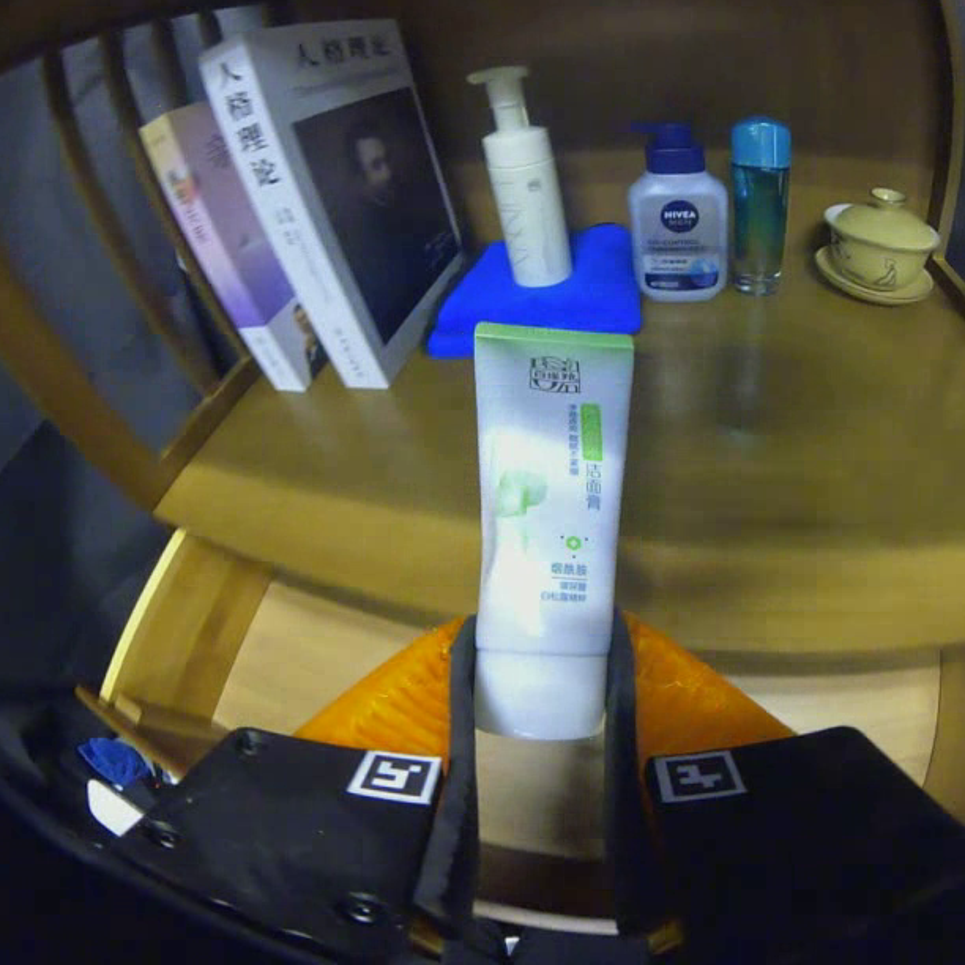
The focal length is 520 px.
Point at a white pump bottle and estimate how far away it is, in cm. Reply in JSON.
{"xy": [524, 183], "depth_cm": 29.2}
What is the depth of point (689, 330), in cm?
30.7
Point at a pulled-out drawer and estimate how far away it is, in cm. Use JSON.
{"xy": [270, 650], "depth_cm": 30.6}
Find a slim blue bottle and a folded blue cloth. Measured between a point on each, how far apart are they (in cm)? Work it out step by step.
Slim blue bottle: pixel (759, 205), depth: about 27.2 cm
Folded blue cloth: pixel (546, 294), depth: about 32.6 cm
Offset in the image plane: about 14.1 cm
Depth offset = 32.6 - 27.2 = 5.4 cm
Distance = sqrt(offset in the image plane^2 + depth offset^2) = sqrt(14.1^2 + 5.4^2) = 15.1 cm
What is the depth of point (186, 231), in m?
0.231
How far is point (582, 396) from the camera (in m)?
0.131
